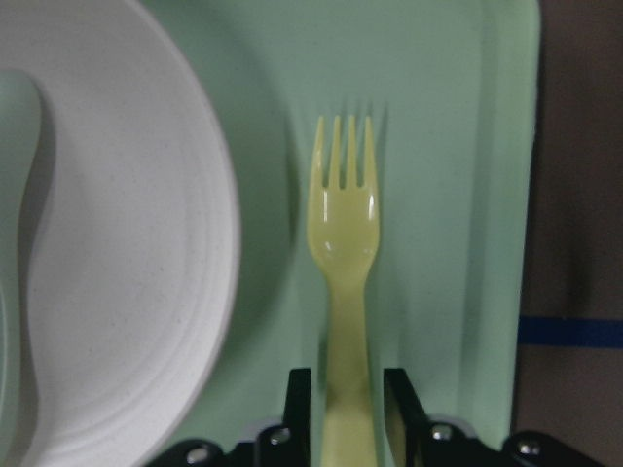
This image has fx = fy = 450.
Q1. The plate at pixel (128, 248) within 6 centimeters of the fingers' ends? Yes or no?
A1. No.

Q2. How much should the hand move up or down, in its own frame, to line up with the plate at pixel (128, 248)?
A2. 5.1 centimeters up.

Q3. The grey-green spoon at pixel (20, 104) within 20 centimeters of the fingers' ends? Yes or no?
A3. Yes.

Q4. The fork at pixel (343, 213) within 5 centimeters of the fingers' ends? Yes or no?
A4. No.

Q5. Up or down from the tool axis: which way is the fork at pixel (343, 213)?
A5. Up.

